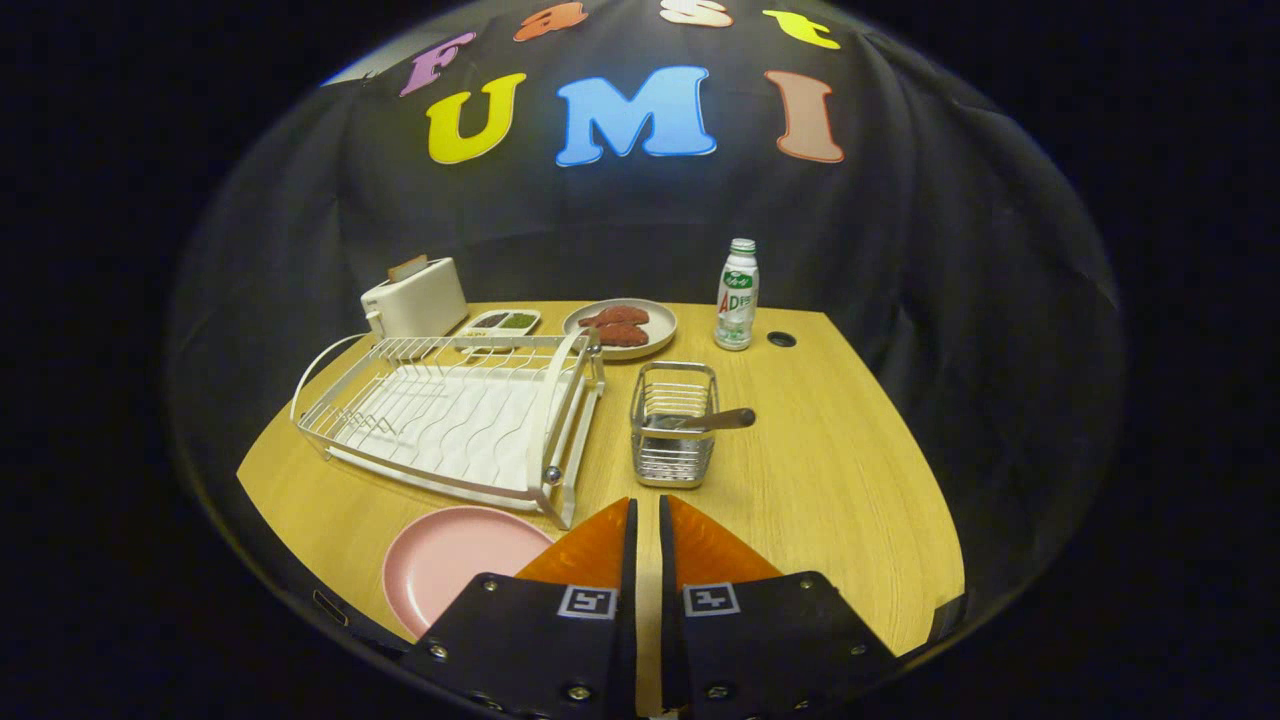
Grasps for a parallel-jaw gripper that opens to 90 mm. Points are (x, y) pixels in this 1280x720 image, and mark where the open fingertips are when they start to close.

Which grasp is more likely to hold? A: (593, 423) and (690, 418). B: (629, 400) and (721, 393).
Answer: B

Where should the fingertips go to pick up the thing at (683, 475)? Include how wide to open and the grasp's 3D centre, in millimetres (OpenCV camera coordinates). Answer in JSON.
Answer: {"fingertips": [[627, 403], [720, 396]], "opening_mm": 89, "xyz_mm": [25, 30, 310]}

